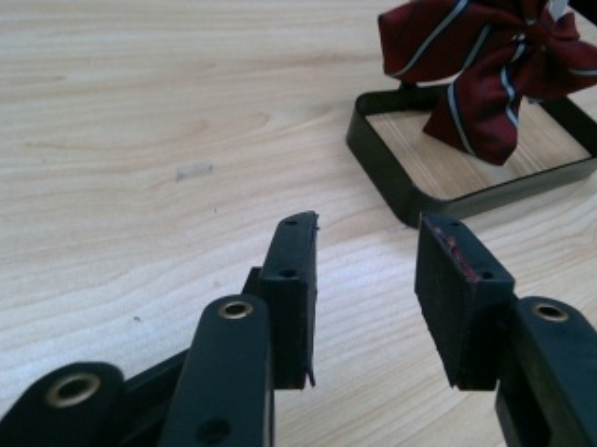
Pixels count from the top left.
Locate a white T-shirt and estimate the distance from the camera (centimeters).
The camera can't see the white T-shirt from here.
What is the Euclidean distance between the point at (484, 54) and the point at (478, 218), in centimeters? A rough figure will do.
About 10 cm.
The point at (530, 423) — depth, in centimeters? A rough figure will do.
6 cm, roughly.
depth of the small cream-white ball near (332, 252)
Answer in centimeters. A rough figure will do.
No small cream-white ball in view, so I can't say.
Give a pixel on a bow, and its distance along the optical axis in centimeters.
(497, 69), 25 cm
